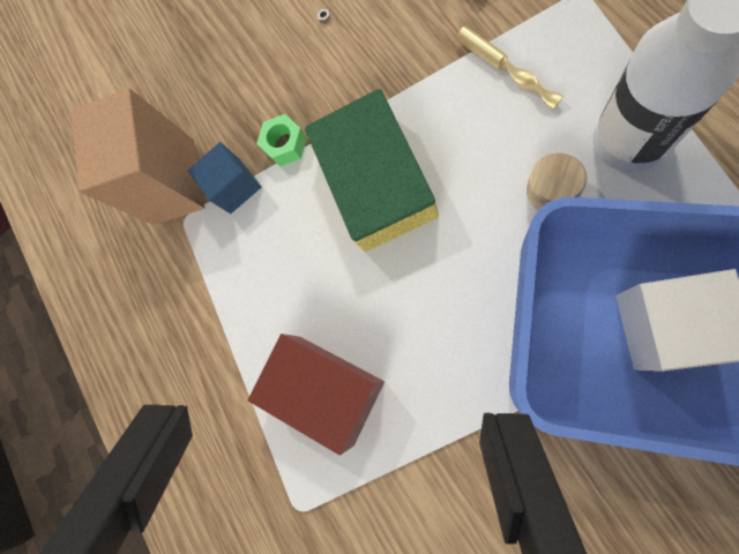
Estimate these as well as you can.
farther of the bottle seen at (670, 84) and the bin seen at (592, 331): the bin
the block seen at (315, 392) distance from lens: 11.9 inches
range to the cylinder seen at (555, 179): 12.1 inches
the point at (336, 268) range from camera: 14.0 inches
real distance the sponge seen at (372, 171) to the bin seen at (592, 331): 7.1 inches
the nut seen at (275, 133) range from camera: 14.9 inches
